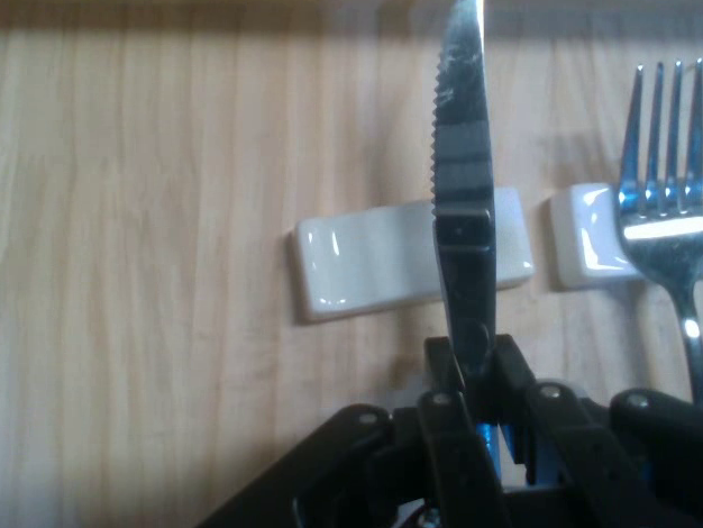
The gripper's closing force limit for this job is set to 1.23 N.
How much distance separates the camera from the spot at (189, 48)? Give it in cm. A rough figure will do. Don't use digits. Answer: Twenty-five centimetres
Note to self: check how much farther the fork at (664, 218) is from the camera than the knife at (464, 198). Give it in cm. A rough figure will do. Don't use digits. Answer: Five centimetres
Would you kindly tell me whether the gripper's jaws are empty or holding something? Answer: Holding something
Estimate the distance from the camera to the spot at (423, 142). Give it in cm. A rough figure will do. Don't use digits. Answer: Twenty-four centimetres
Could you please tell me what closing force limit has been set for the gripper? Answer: 1.23 N
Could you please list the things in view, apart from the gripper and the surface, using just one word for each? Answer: Knife, fork, rests
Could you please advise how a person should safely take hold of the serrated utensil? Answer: By the handle, avoiding the blade
